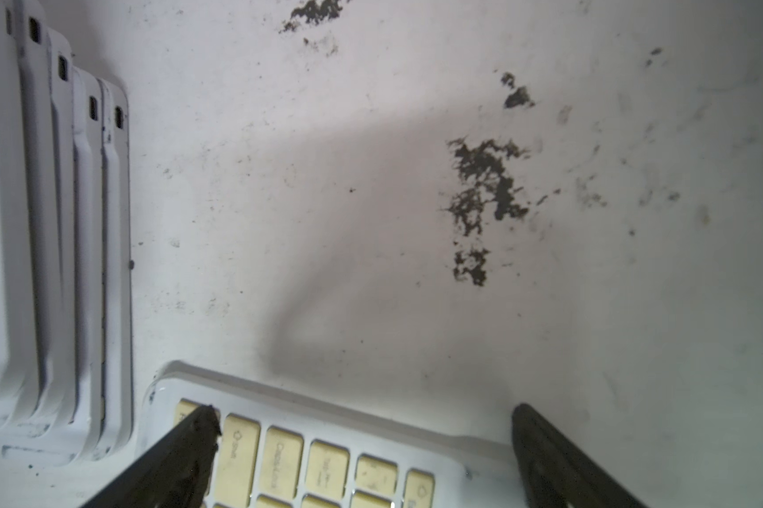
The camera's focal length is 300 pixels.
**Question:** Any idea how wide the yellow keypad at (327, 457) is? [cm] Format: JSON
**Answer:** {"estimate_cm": 1.5}

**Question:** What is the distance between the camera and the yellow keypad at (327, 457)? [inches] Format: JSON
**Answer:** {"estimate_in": 4.3}

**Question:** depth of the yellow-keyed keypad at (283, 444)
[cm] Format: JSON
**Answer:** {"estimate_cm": 11.2}

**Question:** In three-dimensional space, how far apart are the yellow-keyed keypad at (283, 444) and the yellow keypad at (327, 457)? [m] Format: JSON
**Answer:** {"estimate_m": 0.018}

